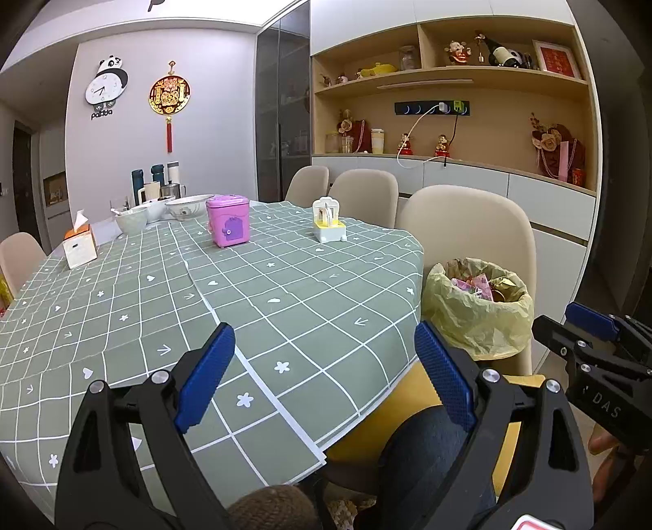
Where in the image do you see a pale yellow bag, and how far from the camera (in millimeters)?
(477, 310), 367 millimeters

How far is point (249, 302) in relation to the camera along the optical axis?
0.288 metres

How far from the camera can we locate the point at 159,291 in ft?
0.991

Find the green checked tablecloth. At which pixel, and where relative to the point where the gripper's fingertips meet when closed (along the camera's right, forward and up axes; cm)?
(245, 294), offset (-9.9, 17.5, -0.9)

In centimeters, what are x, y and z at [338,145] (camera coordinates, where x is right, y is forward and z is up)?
(10.4, 157.2, 77.4)

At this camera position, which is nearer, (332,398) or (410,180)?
(332,398)

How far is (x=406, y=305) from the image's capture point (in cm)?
28.6

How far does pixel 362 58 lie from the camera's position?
1.300 meters

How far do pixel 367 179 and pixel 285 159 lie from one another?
3.243ft

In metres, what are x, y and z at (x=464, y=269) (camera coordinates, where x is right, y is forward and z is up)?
(0.347, 0.544, -0.024)

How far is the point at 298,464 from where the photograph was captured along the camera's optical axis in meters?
0.118

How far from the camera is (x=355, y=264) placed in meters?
0.387

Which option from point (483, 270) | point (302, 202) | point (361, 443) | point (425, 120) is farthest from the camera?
point (302, 202)

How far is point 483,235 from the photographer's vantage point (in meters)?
0.528

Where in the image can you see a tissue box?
(80, 245)

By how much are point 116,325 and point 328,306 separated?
269mm

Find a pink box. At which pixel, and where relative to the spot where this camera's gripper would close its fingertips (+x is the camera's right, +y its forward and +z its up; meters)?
(228, 220), offset (-0.178, 0.314, 0.109)

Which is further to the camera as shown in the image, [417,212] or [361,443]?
[417,212]

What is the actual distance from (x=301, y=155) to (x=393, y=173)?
31.50 inches

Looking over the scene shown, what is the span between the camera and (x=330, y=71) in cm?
141.2

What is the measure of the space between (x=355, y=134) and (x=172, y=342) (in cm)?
170.4
